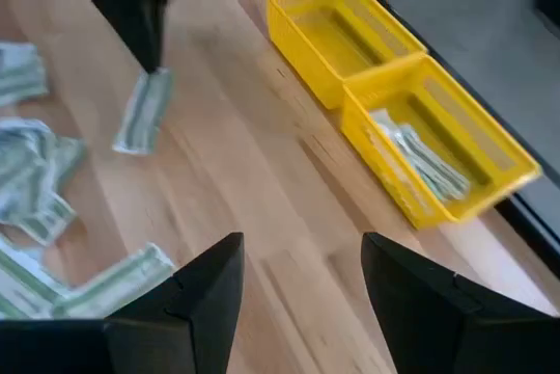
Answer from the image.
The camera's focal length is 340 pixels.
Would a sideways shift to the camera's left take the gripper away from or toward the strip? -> toward
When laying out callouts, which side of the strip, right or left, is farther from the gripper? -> left
